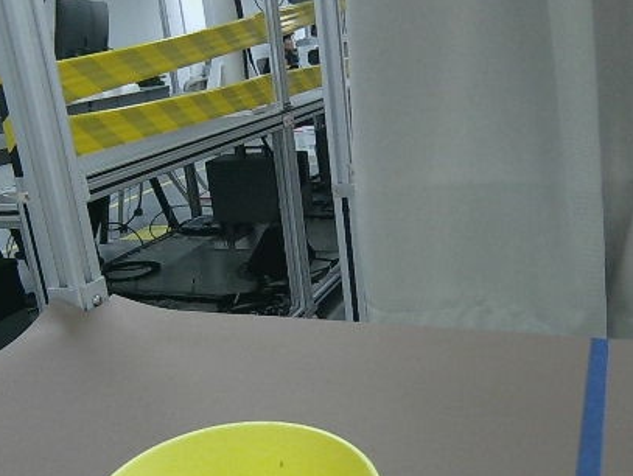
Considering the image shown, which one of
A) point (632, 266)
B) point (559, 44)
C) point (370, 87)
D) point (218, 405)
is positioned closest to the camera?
point (218, 405)

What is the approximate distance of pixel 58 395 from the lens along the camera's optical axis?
46.9cm

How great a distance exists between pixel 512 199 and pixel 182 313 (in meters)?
0.577

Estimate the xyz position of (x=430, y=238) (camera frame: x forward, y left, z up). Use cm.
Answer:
(105.2, -16.5, -0.1)

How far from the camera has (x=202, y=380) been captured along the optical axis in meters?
0.471

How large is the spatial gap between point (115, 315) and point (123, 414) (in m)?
0.165

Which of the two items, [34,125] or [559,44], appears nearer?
[34,125]

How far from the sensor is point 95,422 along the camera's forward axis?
0.431 meters

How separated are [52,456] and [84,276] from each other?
20.3 cm

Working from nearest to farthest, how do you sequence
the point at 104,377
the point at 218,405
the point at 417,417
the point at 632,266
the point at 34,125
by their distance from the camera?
1. the point at 417,417
2. the point at 218,405
3. the point at 104,377
4. the point at 34,125
5. the point at 632,266

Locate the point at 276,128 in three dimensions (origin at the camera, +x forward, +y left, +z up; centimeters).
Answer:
(232.5, 13.0, 35.0)

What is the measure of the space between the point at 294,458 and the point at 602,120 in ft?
2.785

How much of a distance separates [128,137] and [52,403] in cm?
128.8

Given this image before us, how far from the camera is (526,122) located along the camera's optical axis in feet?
3.153

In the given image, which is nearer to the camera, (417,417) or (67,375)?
(417,417)

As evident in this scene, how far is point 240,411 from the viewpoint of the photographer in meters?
0.426

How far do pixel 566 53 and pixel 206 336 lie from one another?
0.599 meters

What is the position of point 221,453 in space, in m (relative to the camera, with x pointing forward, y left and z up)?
(0.207, 0.028, -0.063)

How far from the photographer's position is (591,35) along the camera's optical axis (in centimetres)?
87.4

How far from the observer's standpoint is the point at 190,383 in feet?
1.535

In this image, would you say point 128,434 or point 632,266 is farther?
point 632,266

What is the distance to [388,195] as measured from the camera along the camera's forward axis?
1.049 metres

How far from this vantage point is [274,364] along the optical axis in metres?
0.481
